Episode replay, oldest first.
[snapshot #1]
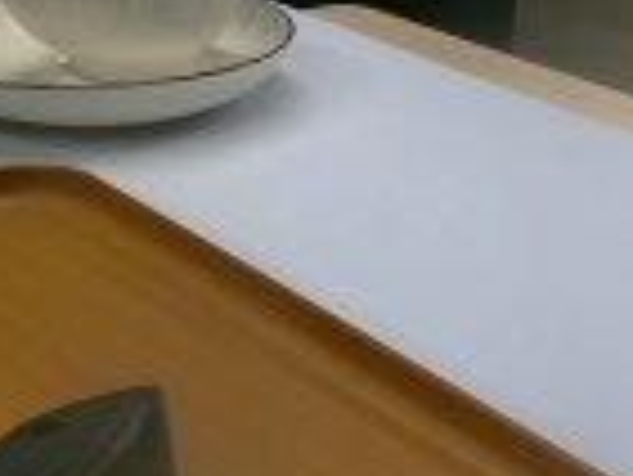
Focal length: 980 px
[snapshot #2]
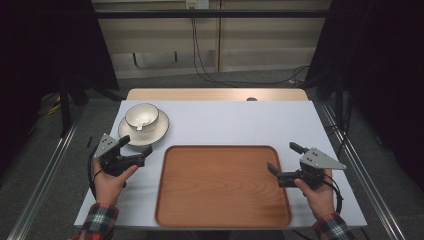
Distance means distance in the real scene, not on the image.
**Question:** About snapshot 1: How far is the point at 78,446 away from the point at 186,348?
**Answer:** 23.6 centimeters

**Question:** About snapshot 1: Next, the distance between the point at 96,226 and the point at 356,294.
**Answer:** 10.4 centimeters

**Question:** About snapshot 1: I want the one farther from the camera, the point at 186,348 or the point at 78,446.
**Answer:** The point at 186,348

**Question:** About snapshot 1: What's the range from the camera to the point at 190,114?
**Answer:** 47.7 centimeters

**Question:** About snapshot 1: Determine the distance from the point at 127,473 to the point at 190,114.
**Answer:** 40.4 centimeters

